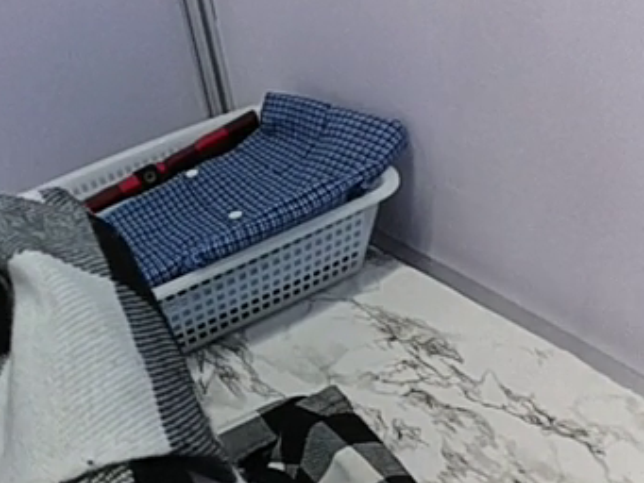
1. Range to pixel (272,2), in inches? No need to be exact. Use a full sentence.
The photo places pixel (272,2) at a depth of 26 inches.
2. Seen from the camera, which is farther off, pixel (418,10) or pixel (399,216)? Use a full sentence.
Between pixel (418,10) and pixel (399,216), the one lying at greater depth is pixel (399,216).
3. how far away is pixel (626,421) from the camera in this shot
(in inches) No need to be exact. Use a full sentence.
From the lens, pixel (626,421) is about 18 inches away.
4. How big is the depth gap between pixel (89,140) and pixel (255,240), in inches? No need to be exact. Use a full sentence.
With pixel (255,240) set to zero depth, pixel (89,140) sits at 10 inches.
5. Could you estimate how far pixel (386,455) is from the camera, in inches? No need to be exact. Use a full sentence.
The photo places pixel (386,455) at a depth of 16 inches.
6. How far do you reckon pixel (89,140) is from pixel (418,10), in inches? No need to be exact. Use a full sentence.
In the real scene, pixel (89,140) and pixel (418,10) are separated by 18 inches, point to point.
